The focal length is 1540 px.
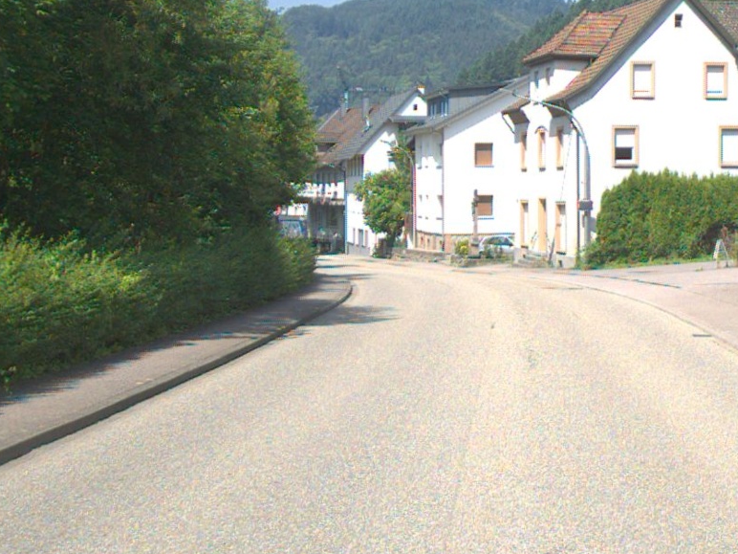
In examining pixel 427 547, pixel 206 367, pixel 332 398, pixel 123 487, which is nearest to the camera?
pixel 427 547

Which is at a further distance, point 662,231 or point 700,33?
point 700,33

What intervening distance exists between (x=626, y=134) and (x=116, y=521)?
60.2 meters

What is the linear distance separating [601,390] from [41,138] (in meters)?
16.6

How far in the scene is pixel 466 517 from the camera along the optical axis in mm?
8514

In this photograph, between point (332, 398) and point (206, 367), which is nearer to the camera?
point (332, 398)

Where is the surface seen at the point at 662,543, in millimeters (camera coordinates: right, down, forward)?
(1493, 1297, 7779)

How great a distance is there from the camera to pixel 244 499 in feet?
31.2

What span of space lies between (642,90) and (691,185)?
20.8ft

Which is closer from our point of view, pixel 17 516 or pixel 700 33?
pixel 17 516

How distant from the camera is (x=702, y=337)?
953 inches

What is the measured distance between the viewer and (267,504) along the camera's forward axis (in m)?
9.34

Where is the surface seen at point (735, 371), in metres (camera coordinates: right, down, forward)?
(4.34, 1.08, 18.02)

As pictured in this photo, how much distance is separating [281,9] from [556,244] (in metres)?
16.7

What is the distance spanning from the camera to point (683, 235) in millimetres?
62547

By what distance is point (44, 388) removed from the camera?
16472mm

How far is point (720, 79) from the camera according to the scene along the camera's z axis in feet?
223

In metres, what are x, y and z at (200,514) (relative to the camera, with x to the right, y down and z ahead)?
(-0.96, 1.30, 9.12)

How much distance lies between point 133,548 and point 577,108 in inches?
2370

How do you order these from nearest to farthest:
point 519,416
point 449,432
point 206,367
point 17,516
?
point 17,516 → point 449,432 → point 519,416 → point 206,367

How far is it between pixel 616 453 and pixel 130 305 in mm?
11290

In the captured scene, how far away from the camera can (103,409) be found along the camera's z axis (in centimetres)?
1476

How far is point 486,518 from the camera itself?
8.51 meters
